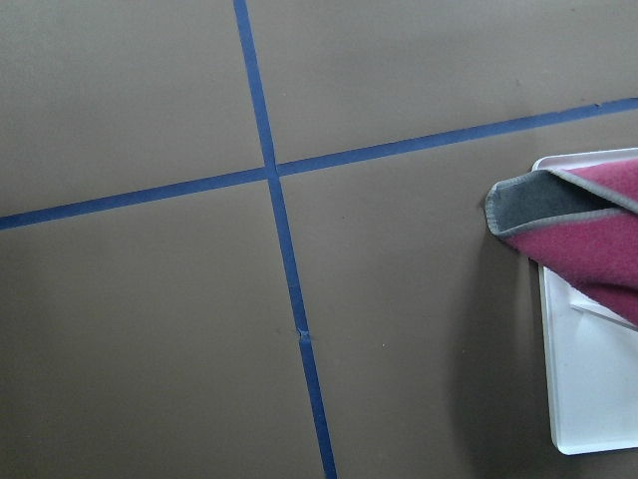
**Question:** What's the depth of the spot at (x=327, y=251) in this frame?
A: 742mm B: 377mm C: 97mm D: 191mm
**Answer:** B

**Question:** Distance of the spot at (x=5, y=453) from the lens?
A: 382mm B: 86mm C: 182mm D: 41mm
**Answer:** A

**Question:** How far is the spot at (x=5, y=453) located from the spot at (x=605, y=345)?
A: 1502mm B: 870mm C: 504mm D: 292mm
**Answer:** C

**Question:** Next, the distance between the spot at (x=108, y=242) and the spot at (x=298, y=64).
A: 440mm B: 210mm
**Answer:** B

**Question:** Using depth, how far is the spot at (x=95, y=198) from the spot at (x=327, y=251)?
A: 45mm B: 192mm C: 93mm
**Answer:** B

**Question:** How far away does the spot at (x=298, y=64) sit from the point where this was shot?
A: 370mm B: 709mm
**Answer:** A

